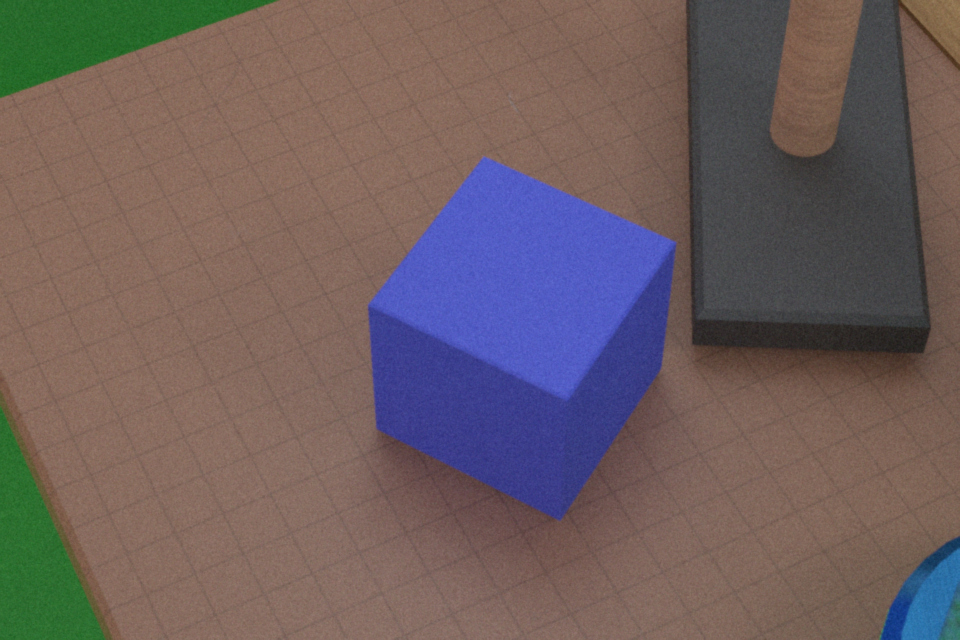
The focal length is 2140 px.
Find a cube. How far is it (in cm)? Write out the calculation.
Pixel: (520, 335)
Edge pixels: (450, 465), (582, 200)
Apparent size = √((582 − 450)² + (465 − 200)²) = 296 px
True size ≈ 7.3 cm
Distance from the camera = focal length × true size / apparent size = 2140 × 7.3 / 296 = 52.8 cm
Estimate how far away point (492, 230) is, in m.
0.503
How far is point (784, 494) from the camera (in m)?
0.521
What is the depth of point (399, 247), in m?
0.567
